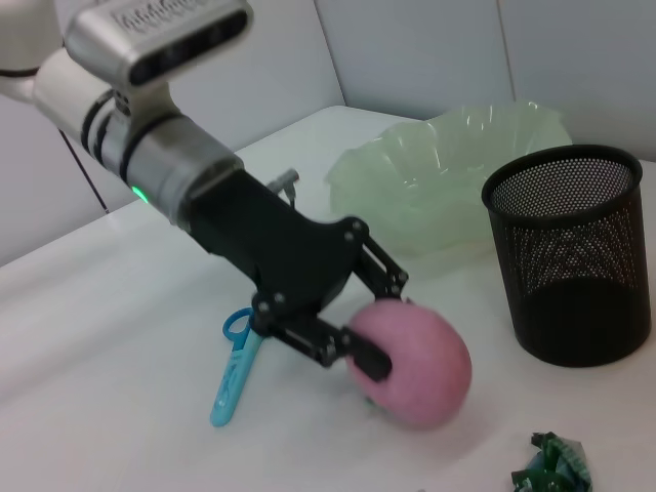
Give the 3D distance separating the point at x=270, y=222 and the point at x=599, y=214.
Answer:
about 0.168 m
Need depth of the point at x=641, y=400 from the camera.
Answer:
about 0.327 m
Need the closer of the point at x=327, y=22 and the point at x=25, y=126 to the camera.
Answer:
the point at x=25, y=126
